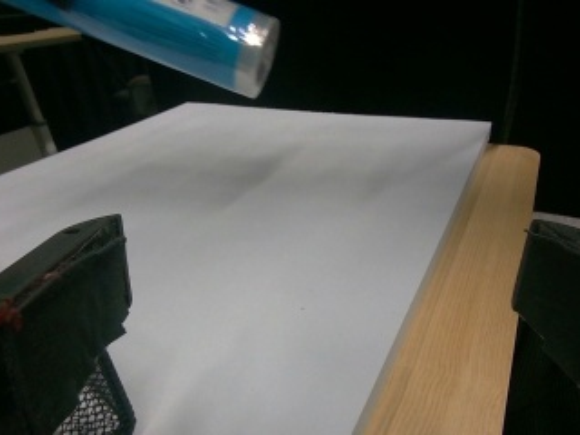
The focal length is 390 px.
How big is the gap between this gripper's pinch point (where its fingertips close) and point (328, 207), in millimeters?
226

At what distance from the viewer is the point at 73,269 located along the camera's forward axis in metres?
0.072

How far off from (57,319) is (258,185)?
32.5 cm

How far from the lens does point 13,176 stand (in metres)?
0.468

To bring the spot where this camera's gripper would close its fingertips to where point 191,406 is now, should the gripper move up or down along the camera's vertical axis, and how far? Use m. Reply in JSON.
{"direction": "down", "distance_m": 0.081}

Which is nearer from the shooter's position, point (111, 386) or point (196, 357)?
point (111, 386)

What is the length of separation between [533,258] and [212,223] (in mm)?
273

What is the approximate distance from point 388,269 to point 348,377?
0.090m

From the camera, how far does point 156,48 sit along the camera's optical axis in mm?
279

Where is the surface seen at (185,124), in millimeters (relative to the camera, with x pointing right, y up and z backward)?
(-160, 144, -603)

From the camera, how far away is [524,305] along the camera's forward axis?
8.5 cm

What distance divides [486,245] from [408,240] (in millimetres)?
68

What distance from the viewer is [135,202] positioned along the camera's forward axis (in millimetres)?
379

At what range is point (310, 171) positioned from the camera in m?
0.407

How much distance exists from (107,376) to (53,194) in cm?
32.3

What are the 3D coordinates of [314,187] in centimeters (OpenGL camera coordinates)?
(2.3, 2.8, -37.3)

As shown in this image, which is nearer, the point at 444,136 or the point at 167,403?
the point at 167,403

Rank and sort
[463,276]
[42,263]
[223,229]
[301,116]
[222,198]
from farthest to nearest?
[301,116] > [222,198] > [223,229] > [463,276] > [42,263]

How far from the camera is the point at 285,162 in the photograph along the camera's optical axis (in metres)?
0.435

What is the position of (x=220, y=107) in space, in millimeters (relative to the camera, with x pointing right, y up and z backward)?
(-119, 186, -667)

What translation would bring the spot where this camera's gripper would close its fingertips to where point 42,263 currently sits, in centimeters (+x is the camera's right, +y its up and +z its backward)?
(-5.3, -0.1, 4.3)

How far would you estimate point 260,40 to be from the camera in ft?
0.903

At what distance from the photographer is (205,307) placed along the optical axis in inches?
9.53

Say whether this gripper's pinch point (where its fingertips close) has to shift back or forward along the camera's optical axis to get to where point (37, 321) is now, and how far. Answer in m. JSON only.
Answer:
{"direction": "back", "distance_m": 0.051}

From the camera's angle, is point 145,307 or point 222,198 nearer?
point 145,307

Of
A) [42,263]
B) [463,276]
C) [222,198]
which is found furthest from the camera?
[222,198]

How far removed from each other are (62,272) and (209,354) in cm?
15.3
